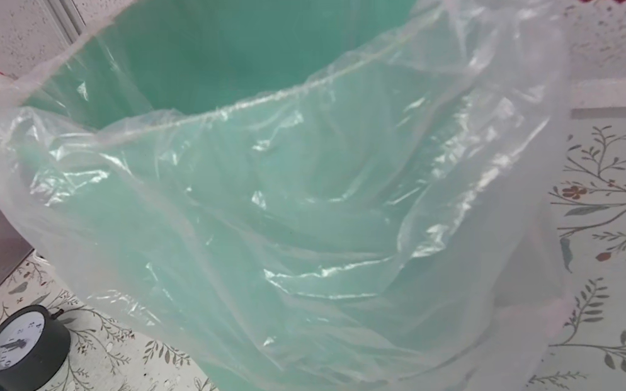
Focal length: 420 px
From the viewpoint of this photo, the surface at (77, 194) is 13 centimeters away.
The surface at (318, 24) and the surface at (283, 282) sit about 21 centimeters from each other.
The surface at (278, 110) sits 12 centimeters from the camera.
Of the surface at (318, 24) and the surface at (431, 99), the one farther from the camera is the surface at (318, 24).
